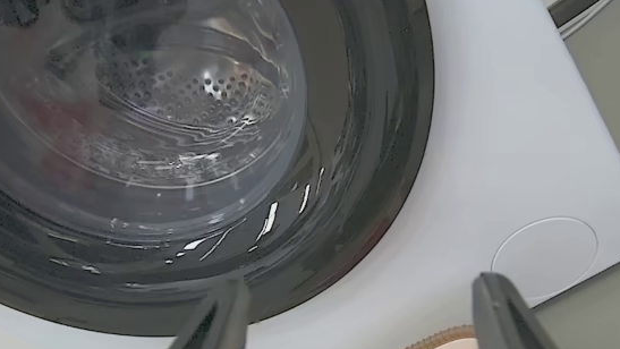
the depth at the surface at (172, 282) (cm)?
Somewhere near 54.8cm.
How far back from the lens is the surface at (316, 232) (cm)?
50.7cm.
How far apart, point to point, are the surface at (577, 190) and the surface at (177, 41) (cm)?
About 38.5cm, straight-line.
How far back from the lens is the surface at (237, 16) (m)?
Maybe 0.451m.
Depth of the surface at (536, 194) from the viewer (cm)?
51.5cm, roughly.
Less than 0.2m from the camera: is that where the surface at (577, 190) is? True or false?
False.
